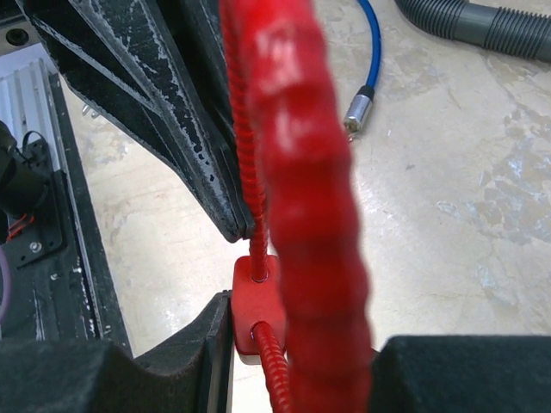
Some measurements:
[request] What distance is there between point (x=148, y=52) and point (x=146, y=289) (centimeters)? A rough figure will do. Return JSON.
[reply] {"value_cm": 39}
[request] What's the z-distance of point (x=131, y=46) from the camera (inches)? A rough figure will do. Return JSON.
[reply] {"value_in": 3}
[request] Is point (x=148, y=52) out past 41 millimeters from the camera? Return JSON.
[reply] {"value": true}
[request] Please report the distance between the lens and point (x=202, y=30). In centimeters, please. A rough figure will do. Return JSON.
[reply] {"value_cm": 8}
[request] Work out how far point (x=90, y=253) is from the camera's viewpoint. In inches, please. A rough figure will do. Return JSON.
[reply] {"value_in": 18}
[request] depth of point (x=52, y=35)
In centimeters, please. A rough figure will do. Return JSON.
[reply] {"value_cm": 10}
